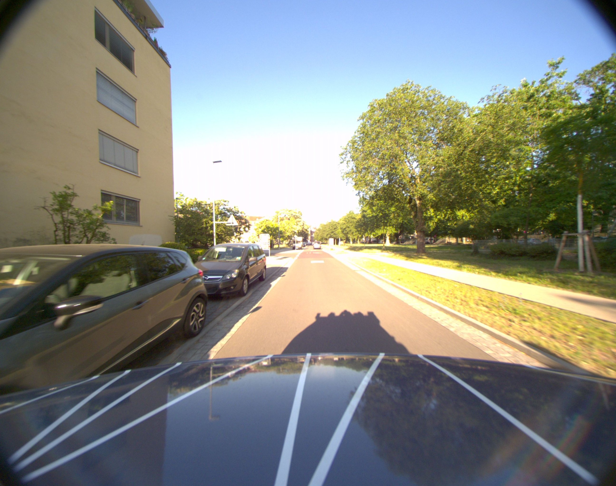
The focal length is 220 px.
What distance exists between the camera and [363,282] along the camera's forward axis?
923 centimetres

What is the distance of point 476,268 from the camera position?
32.9ft

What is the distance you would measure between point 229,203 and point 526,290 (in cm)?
4061

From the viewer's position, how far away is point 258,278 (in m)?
8.43

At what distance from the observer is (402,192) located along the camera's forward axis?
17893 millimetres

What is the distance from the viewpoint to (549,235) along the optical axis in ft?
91.6

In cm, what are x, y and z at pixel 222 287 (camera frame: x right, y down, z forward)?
(-231, 114, 578)

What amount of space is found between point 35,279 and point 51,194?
31.6 ft

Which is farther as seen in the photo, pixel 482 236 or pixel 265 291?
pixel 482 236

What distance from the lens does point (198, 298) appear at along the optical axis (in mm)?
3716

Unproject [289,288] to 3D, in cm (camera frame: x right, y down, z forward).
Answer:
(-75, 162, 804)

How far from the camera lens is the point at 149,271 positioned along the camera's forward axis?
2962 millimetres

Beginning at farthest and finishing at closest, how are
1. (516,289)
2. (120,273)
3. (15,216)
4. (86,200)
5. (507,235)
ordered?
(507,235) > (86,200) > (15,216) > (516,289) > (120,273)

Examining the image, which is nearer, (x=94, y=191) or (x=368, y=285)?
(x=368, y=285)

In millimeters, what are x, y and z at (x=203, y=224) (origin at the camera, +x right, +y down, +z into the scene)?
(-6880, -1348, 14042)

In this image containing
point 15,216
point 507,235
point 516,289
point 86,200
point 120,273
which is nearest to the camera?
point 120,273

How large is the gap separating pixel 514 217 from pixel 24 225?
3544cm

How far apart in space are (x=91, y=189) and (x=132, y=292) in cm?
1072

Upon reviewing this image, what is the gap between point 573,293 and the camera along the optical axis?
579cm

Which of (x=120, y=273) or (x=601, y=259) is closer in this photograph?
(x=120, y=273)

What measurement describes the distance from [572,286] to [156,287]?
1011cm

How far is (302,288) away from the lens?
8.03 m

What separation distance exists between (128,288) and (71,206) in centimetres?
988
